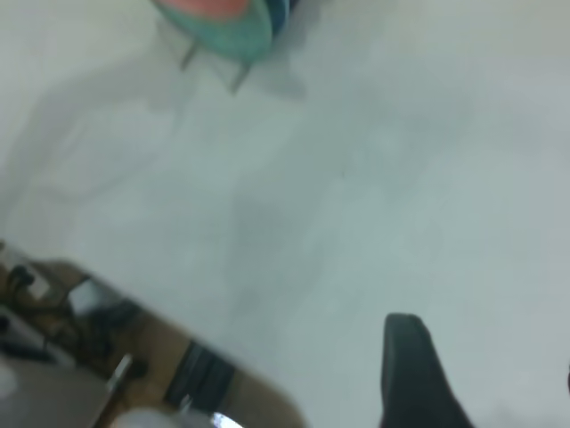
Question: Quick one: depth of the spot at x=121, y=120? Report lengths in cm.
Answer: 72

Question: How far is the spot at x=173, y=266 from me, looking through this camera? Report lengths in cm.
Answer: 63

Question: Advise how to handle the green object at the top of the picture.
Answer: Move the camera to see the whole object first, then grip it gently by its sides.

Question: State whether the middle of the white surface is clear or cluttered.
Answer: Clear, with only shadows on it

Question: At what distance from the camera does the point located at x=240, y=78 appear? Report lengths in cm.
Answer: 69

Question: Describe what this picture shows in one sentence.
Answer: A blurry view of a mostly empty white surface with a green, pink and blue object at the top edge, a dark gripper finger at the bottom, and a cluttered brown area with cables at the lower left.

